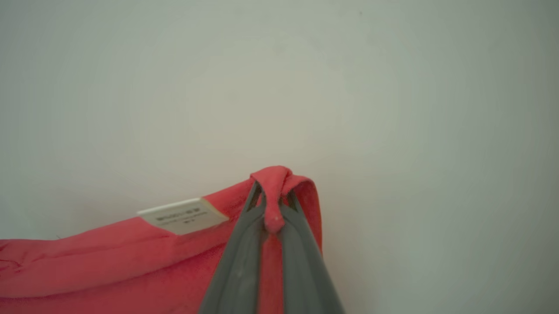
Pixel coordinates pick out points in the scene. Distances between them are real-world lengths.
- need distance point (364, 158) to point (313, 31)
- Estimated: 137 mm.
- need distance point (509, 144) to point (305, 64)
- Estimated: 212 mm.
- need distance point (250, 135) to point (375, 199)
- Estimated: 168 mm.
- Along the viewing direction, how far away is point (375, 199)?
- Around 254 mm.
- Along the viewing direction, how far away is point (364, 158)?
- Depth: 238 mm.
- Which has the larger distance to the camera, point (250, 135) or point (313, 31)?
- It's point (250, 135).
